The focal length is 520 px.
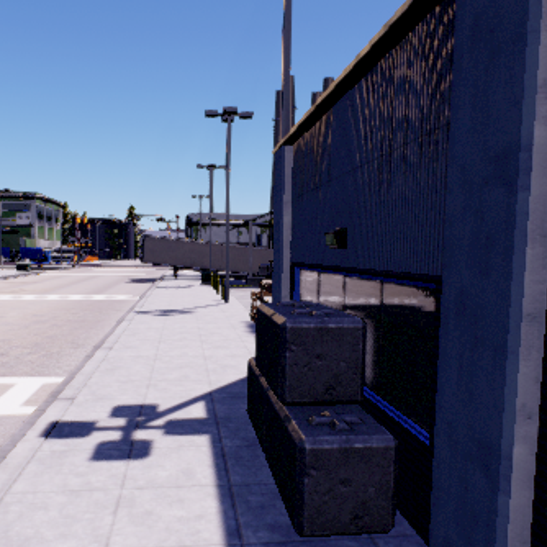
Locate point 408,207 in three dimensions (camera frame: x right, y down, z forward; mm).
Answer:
(1360, -659, 5462)

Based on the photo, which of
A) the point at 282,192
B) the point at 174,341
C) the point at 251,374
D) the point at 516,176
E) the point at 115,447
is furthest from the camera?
the point at 174,341

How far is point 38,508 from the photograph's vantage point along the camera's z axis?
5253 mm

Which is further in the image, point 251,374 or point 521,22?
point 251,374

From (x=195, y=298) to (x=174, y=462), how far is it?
23.8m

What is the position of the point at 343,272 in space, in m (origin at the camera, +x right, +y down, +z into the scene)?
(1.00, 0.01, 7.73)

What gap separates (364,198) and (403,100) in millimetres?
1424

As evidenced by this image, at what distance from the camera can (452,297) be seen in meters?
4.12

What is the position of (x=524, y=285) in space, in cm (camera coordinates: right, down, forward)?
(156, 9, 337)

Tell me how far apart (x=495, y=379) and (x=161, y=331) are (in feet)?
49.2

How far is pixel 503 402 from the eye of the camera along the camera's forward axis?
3441mm

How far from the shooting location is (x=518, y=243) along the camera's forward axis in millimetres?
3384

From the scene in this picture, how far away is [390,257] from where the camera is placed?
589 centimetres

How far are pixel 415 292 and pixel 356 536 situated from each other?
2.50 meters

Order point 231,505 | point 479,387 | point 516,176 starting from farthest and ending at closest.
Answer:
point 231,505, point 479,387, point 516,176

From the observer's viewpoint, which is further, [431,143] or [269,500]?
[269,500]

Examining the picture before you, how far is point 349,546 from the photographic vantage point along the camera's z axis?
4.79 meters

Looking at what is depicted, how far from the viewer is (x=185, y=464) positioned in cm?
653

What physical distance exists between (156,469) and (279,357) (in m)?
2.20

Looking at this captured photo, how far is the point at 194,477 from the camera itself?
615 cm

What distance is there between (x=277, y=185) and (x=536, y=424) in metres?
8.90

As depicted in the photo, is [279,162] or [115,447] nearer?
[115,447]

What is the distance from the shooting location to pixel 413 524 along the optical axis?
5144mm
